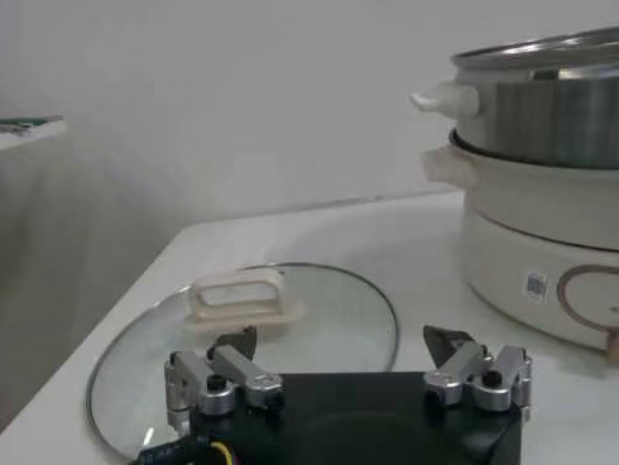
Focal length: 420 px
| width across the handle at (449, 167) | 3.0 centimeters |
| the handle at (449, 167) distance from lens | 36.4 centimeters |
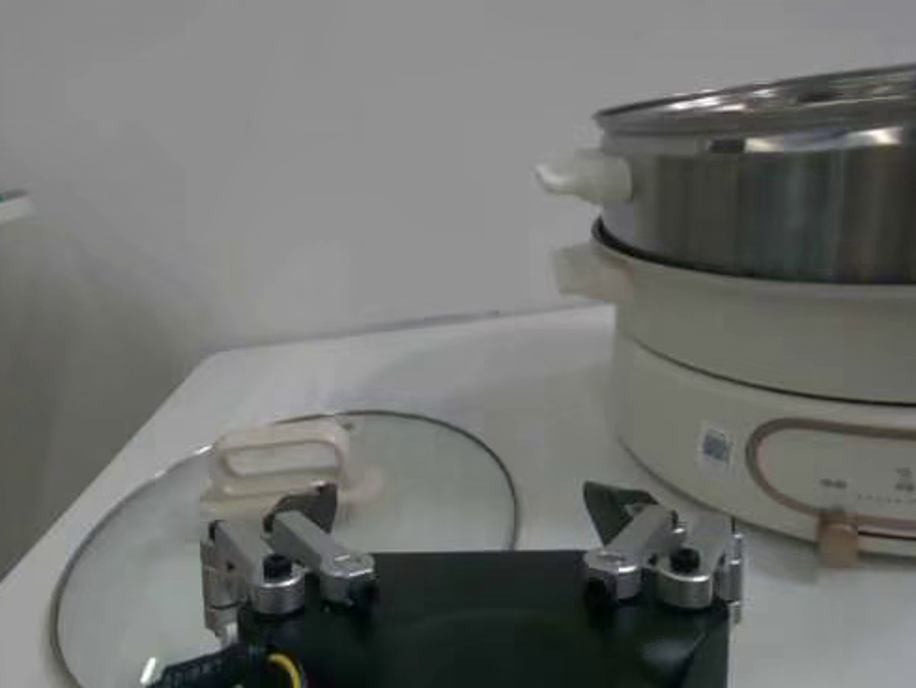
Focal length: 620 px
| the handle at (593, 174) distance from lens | 33.8 centimeters |
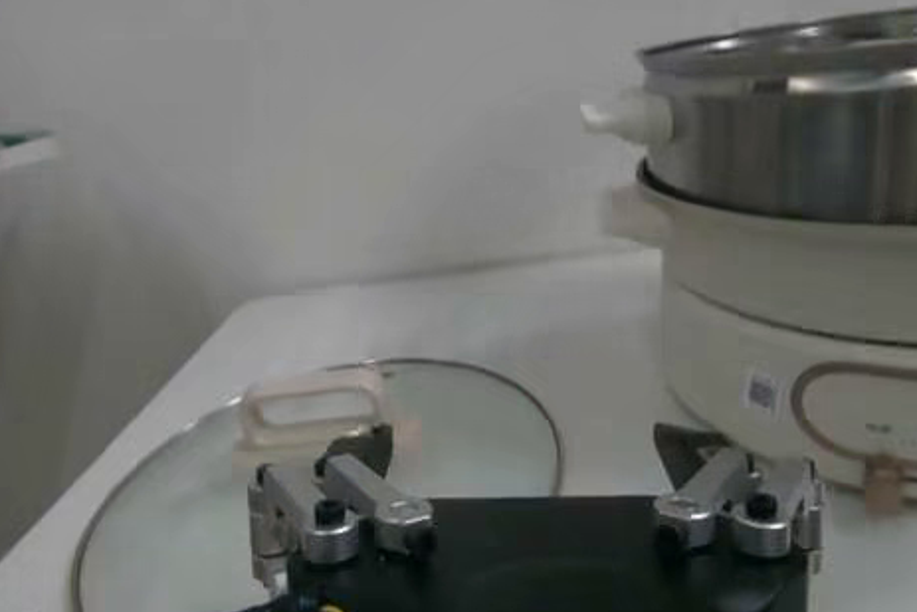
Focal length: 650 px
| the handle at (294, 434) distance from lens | 38.8 centimeters |
